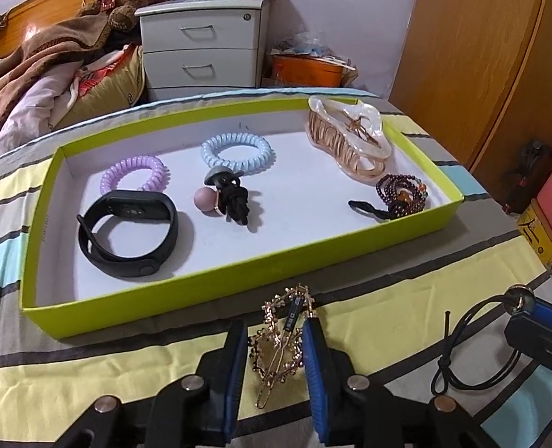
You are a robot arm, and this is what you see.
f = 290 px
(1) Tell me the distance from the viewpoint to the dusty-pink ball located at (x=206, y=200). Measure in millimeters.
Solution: 174 millimeters from the camera.
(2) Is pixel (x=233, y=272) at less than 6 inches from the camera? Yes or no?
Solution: yes
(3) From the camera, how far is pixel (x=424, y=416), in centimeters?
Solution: 6.1 centimeters or so.
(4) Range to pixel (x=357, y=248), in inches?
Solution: 6.3 inches or so.
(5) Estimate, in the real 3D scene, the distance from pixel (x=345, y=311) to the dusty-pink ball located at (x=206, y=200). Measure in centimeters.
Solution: My estimate is 10.4 centimeters.
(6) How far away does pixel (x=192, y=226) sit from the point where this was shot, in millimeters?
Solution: Close to 174 millimeters.
